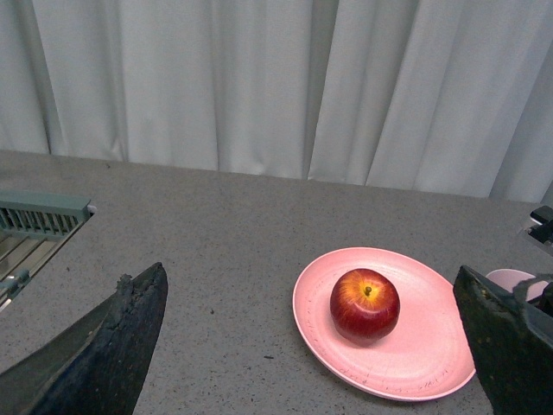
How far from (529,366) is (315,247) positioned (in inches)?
19.38

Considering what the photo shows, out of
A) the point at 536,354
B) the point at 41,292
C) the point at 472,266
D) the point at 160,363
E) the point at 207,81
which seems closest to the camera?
the point at 536,354

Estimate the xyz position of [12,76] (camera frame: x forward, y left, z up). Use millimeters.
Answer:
(698, 538, 279)

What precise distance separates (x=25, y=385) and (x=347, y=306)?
1.151ft

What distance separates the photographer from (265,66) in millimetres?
639

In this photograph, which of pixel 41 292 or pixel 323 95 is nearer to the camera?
pixel 41 292

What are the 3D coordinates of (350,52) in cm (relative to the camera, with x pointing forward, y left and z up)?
(60.1, -13.0, 28.1)

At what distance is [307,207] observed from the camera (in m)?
0.663

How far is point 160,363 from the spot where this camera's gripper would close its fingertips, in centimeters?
34.4

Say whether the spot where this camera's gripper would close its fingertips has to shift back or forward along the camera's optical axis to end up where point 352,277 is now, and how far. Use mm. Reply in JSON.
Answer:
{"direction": "forward", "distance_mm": 299}

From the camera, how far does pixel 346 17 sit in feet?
1.872

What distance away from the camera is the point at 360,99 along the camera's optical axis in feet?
2.163

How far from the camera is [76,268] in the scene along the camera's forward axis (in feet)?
1.633

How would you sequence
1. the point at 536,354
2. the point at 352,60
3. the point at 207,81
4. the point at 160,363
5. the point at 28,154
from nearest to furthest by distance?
1. the point at 536,354
2. the point at 160,363
3. the point at 352,60
4. the point at 207,81
5. the point at 28,154

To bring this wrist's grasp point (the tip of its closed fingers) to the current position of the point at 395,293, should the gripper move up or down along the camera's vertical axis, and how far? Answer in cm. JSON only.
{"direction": "down", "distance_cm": 7.2}

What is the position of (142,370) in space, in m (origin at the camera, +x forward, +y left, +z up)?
(0.086, 0.033, -0.039)

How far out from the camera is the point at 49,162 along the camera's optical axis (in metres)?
0.763

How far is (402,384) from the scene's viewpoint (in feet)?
1.206

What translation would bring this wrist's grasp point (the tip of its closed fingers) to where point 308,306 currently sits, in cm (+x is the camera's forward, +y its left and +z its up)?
(34.0, -3.1, -10.1)

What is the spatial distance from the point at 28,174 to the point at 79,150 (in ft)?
0.375

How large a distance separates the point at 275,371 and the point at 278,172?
18.21 inches

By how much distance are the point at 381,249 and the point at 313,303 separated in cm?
14.6

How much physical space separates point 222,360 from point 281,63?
51.0 cm

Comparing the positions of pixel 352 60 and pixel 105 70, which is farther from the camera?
pixel 105 70

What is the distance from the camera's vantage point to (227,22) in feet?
2.016

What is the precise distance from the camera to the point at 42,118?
76.7cm

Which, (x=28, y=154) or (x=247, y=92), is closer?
(x=247, y=92)
